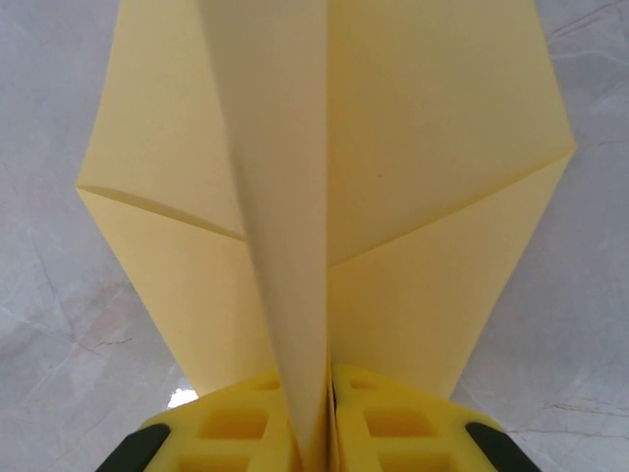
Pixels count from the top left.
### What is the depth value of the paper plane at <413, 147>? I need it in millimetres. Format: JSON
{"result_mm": 83}

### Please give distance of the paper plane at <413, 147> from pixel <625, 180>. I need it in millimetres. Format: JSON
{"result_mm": 42}

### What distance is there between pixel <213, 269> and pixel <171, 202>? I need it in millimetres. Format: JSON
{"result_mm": 19}

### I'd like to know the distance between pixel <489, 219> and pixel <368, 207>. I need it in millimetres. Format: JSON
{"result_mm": 26}

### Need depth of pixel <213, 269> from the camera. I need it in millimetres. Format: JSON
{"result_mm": 95}

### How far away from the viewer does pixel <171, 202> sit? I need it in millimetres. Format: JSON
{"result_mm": 92}

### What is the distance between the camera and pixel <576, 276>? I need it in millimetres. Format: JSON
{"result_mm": 81}

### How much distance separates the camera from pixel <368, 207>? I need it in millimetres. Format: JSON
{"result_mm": 86}

